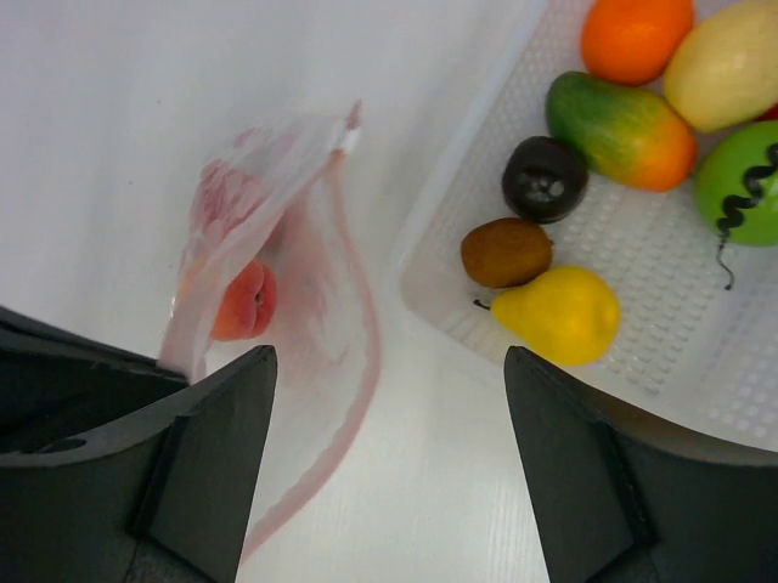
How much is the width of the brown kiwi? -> ~65 mm
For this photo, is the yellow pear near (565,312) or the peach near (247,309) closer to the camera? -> The yellow pear
